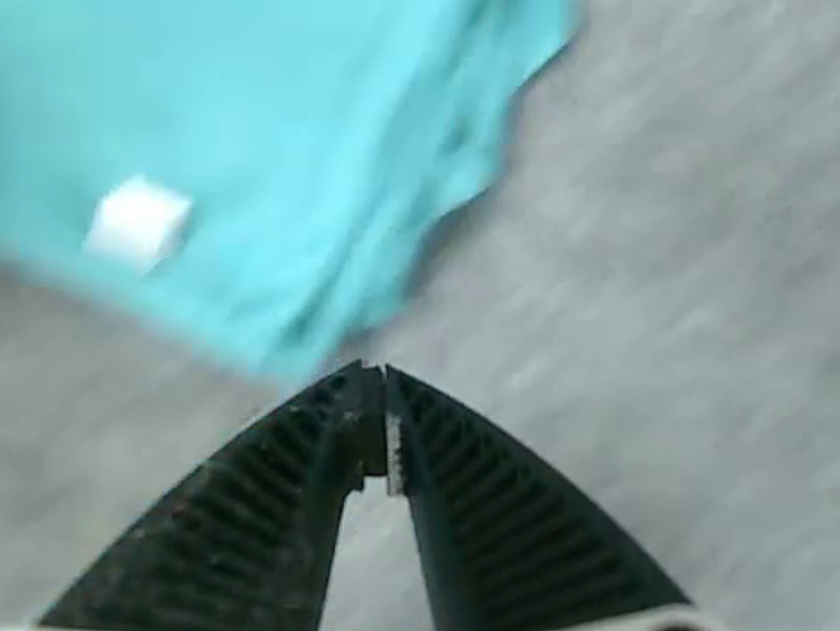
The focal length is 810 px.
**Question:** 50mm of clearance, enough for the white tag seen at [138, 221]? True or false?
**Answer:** true

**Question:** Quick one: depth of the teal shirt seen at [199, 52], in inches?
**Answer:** Around 8.1in.

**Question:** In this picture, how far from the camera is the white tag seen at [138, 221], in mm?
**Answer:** I'd estimate 216mm.

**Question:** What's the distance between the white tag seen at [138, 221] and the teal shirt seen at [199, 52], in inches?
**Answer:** Estimated: 1.9in.

